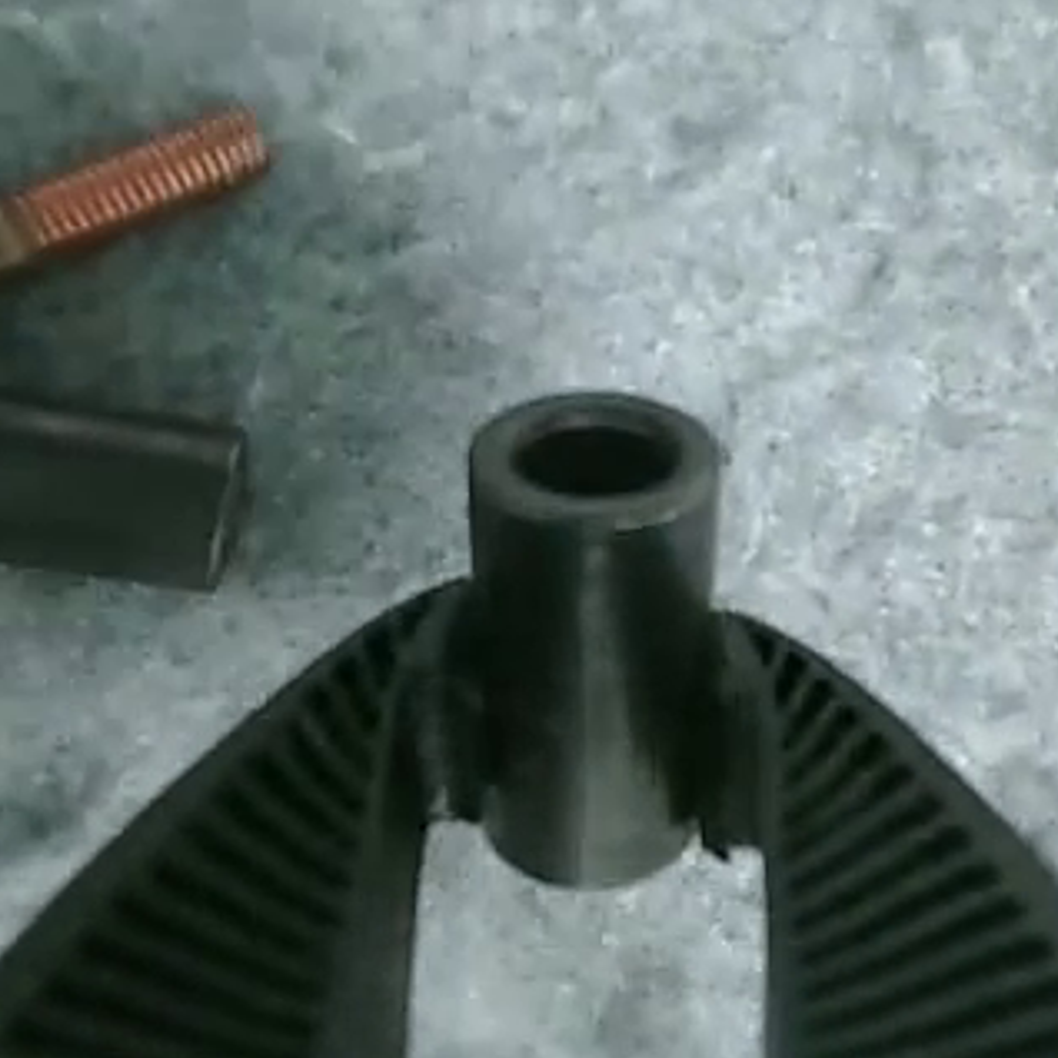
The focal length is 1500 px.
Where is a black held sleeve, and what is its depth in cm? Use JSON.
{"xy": [593, 560], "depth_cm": 10.7}
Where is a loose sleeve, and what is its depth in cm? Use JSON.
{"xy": [58, 484], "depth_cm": 14.9}
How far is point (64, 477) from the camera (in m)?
0.15
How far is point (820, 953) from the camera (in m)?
0.09
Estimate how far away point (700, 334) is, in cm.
18.3
